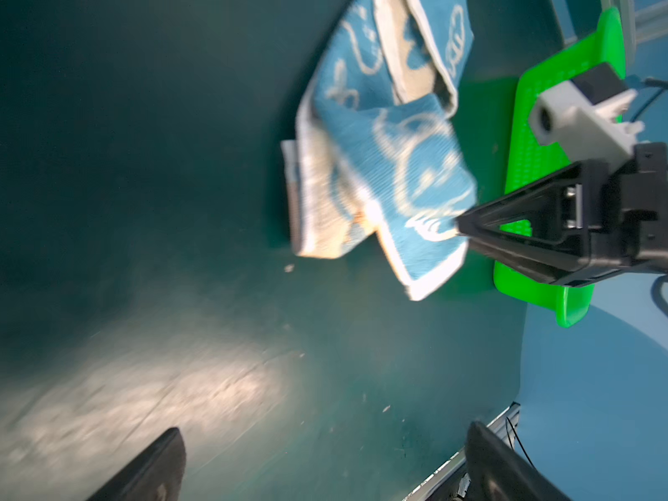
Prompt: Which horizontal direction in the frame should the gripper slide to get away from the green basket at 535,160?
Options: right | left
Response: left

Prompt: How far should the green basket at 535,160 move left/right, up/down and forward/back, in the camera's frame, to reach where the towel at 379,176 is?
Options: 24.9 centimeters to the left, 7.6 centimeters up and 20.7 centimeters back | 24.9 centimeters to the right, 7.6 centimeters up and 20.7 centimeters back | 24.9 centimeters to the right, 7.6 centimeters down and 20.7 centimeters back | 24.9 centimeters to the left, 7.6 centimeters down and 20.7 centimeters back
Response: 24.9 centimeters to the left, 7.6 centimeters down and 20.7 centimeters back

